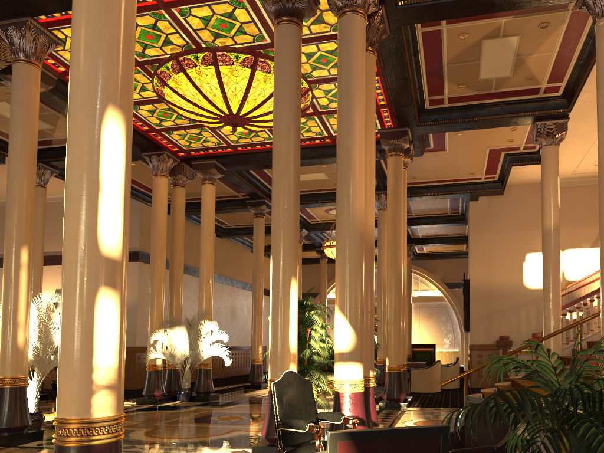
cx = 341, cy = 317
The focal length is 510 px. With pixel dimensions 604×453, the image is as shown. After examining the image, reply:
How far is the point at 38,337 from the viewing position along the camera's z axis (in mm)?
7721

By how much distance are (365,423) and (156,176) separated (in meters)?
8.93

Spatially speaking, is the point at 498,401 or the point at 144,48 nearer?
the point at 498,401

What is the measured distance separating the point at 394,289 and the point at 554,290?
10.5ft

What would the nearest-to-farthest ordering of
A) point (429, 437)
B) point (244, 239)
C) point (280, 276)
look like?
point (429, 437)
point (280, 276)
point (244, 239)

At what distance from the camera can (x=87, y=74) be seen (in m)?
2.91

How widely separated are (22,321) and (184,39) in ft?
16.2

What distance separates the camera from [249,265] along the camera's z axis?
977 inches

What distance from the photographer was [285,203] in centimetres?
626

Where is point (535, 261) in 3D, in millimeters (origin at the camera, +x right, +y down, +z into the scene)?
(5932, -1756, 15834)

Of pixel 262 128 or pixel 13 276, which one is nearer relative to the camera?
pixel 13 276

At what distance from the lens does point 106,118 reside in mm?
2926

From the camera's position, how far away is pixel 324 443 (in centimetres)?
442

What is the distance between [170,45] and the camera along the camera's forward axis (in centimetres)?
828

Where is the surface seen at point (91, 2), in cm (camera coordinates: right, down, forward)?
(-146, -180, 293)

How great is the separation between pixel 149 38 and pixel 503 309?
1205cm

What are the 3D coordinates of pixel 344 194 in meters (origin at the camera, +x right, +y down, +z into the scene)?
(0.00, -1.47, 6.10)

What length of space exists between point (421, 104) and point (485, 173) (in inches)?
198

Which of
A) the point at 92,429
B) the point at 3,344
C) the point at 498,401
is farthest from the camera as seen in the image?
the point at 3,344

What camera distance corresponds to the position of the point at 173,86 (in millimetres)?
9024

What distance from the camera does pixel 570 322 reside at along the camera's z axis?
410 inches

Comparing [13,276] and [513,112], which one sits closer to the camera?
[13,276]

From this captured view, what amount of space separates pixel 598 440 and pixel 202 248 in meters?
11.7
